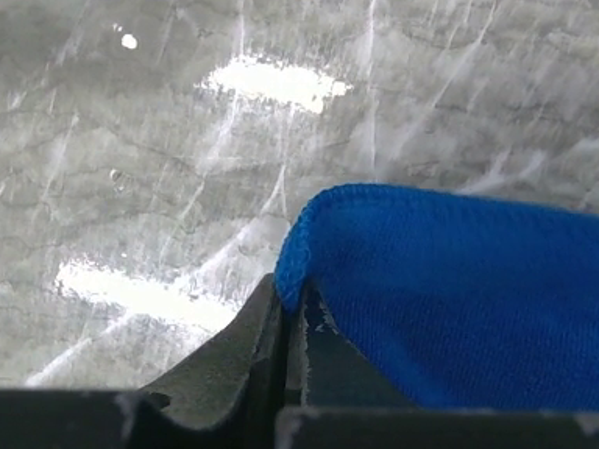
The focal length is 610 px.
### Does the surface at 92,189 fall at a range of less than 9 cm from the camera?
no

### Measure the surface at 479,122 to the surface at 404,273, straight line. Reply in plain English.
Measured in 3D, the distance from the surface at 479,122 to the surface at 404,273 is 4.2 cm.

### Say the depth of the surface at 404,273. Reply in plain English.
The depth of the surface at 404,273 is 14.9 cm.

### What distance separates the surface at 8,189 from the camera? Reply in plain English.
The image puts the surface at 8,189 at a depth of 16.7 cm.

